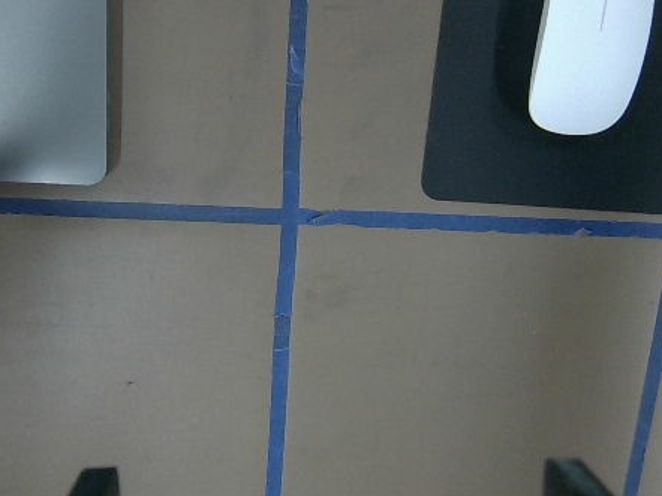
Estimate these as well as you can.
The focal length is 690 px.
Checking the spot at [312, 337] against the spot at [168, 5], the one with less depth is the spot at [168, 5].
